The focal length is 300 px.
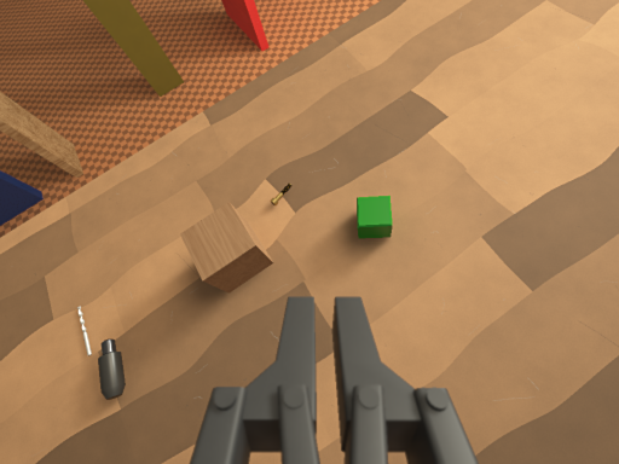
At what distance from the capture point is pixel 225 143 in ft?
1.15

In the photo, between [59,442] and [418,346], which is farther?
[59,442]

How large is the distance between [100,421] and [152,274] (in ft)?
0.42

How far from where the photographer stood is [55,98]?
191.1 cm

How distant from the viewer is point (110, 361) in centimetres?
25.9

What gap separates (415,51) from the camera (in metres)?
0.35

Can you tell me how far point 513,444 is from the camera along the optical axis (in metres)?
0.20

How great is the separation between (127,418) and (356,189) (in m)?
0.28

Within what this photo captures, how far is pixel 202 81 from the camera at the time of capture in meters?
1.72

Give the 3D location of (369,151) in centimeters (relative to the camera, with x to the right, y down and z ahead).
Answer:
(6.1, -8.2, 31.0)

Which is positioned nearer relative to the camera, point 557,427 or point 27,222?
point 557,427

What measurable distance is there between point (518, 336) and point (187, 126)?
1.295 feet

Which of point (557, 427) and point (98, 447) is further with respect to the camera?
point (98, 447)

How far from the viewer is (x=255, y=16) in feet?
5.10

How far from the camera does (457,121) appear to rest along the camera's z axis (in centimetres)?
30.5

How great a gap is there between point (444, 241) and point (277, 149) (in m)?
0.19

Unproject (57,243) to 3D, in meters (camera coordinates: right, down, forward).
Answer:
(-0.281, 0.013, 0.338)
